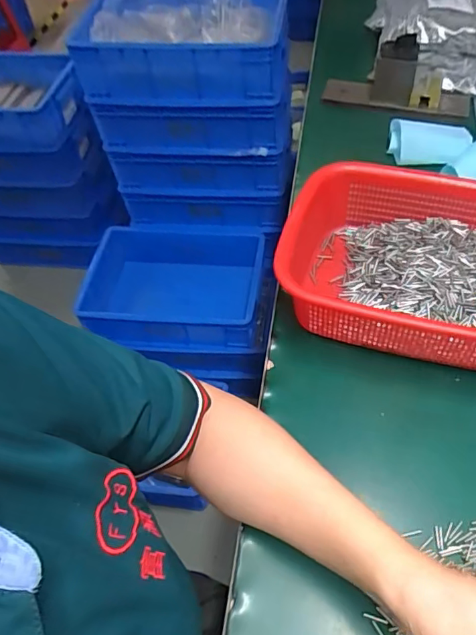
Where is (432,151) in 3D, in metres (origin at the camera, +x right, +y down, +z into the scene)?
(0.259, -0.215, 0.661)

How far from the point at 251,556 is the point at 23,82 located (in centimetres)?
154.9

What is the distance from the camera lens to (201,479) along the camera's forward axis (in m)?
0.36

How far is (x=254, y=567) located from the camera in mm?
345

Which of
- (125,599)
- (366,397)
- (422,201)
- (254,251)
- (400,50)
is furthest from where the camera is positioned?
(254,251)

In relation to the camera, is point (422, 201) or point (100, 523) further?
point (422, 201)

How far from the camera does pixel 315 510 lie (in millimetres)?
296

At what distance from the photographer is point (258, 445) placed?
34.1 cm

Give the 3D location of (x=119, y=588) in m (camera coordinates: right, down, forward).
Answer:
(-0.062, 0.142, 0.245)

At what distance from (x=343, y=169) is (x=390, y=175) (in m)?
0.05

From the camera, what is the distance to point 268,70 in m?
1.02

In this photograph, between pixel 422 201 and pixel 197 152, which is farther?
pixel 197 152

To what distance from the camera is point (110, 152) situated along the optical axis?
3.909 feet

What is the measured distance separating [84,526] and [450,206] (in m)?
0.47

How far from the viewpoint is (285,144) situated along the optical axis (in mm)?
1127

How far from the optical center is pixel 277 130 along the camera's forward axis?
1.10 metres

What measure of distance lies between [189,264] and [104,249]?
0.22m

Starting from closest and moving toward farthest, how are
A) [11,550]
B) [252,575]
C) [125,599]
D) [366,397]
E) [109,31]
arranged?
1. [11,550]
2. [125,599]
3. [252,575]
4. [366,397]
5. [109,31]

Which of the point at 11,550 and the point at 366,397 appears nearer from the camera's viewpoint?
the point at 11,550

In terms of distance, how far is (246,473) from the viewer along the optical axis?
332 millimetres

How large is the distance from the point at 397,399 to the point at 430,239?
18.7 cm

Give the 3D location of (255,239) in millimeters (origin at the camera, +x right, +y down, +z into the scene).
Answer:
(51, -187, 1281)

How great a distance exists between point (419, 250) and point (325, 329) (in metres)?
0.14
